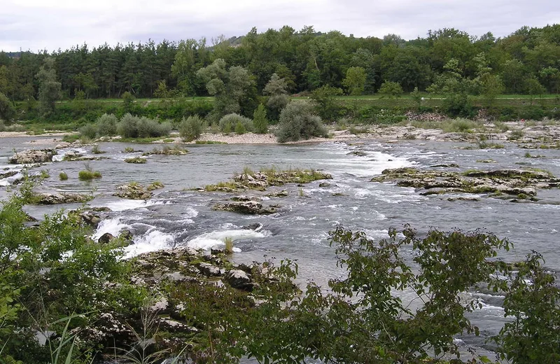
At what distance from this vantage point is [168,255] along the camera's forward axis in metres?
13.7

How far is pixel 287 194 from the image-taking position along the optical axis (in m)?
22.8

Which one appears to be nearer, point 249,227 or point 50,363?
point 50,363

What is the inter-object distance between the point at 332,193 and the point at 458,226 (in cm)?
720

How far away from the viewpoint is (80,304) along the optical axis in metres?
7.24

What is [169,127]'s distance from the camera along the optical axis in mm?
61062

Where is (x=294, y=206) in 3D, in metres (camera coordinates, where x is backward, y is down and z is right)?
(-20.06, 0.98, 0.57)

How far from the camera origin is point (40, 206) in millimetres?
20812

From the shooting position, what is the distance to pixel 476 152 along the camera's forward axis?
37.4 meters

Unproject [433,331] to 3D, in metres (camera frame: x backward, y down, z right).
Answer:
(-5.09, 1.50, 1.54)

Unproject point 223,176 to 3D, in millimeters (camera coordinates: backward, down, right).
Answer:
(-29203, -342, -3237)

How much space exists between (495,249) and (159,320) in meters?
10.2

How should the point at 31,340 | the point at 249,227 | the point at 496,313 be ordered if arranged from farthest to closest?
the point at 249,227 → the point at 496,313 → the point at 31,340

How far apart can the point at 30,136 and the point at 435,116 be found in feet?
182

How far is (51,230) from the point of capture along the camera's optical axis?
7871 millimetres

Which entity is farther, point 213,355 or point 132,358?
point 132,358

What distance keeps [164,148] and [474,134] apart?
30.8 meters

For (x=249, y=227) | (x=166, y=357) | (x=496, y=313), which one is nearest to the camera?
(x=166, y=357)

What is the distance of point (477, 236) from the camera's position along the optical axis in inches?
225

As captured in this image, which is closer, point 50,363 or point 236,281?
point 50,363

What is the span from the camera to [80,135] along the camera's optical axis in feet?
191

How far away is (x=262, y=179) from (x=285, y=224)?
9033 mm

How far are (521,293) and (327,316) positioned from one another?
2.03 m
